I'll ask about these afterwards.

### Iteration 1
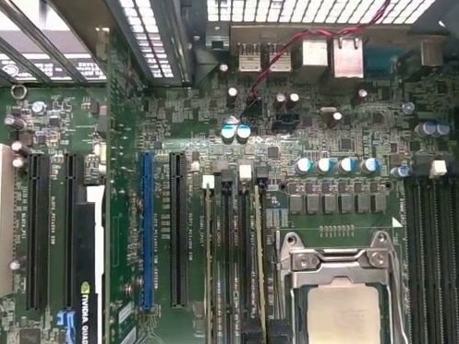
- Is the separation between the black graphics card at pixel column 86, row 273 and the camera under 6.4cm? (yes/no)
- No.
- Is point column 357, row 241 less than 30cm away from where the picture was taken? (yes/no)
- Yes.

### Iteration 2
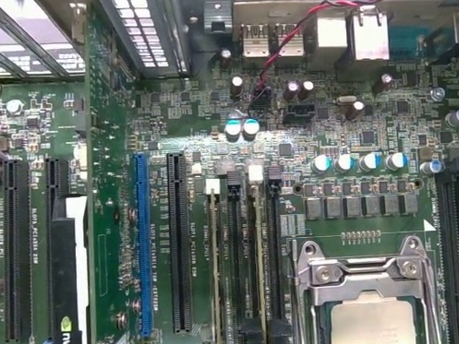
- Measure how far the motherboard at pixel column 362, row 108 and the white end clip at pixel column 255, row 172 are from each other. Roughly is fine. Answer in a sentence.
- The distance from the motherboard at pixel column 362, row 108 to the white end clip at pixel column 255, row 172 is 7cm.
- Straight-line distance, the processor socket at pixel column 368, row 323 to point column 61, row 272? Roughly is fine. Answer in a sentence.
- Measured point to point, the processor socket at pixel column 368, row 323 and point column 61, row 272 are 15cm apart.
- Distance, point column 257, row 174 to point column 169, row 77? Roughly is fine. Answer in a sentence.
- A straight line from point column 257, row 174 to point column 169, row 77 would be 7cm long.

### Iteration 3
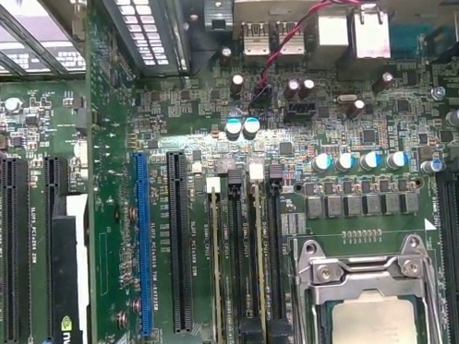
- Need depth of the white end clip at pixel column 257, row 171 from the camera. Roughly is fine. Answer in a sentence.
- From where the picture was taken, the white end clip at pixel column 257, row 171 is about 18cm away.
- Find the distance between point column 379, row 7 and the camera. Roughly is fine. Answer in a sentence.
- The camera sees point column 379, row 7 at a depth of 18cm.
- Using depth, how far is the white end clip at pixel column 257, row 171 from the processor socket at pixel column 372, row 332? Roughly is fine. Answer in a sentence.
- distance from the white end clip at pixel column 257, row 171 to the processor socket at pixel column 372, row 332 is roughly 10cm
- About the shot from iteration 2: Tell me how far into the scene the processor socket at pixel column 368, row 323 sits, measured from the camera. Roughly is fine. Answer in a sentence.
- From where the picture was taken, the processor socket at pixel column 368, row 323 is about 18cm away.
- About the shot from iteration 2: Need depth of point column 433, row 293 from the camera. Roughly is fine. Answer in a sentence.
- Looking through the camera, point column 433, row 293 is about 19cm away.
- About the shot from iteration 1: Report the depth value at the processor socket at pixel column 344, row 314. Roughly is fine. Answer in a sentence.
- By my estimate, the processor socket at pixel column 344, row 314 is 21cm from the camera.
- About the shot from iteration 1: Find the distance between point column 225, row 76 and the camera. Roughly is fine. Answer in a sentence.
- Point column 225, row 76 has a depth from the camera of 23cm.
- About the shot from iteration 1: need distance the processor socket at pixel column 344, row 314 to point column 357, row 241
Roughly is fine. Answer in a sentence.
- The estimated distance from point column 357, row 241 to the processor socket at pixel column 344, row 314 is 4cm.
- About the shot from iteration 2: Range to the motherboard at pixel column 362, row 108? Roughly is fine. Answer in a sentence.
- The scene depth at the motherboard at pixel column 362, row 108 is 19cm.
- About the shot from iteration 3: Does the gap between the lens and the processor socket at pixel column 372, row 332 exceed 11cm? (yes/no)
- Yes.
